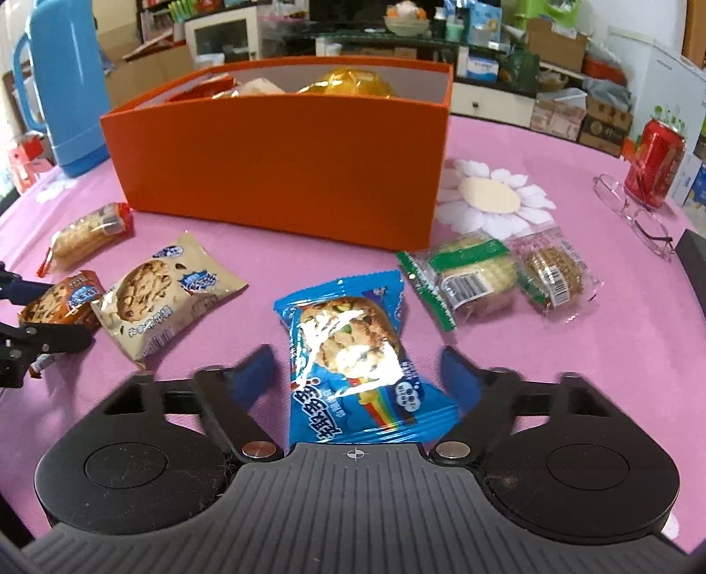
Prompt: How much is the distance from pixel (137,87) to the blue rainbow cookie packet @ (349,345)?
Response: 65 inches

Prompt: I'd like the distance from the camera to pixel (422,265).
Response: 8 inches

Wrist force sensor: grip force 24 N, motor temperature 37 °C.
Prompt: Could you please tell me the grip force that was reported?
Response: The reported grip force is 24 N.

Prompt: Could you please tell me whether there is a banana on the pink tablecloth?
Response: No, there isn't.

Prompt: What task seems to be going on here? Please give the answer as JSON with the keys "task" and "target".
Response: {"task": "picking up packaged snacks, perhaps to put them in the orange box", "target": "the blue packet between the gripper's fingers"}

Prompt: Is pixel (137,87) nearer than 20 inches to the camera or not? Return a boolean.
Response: false

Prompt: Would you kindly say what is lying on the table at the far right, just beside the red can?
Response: A pair of glasses.

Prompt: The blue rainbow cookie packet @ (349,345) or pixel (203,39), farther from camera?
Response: pixel (203,39)

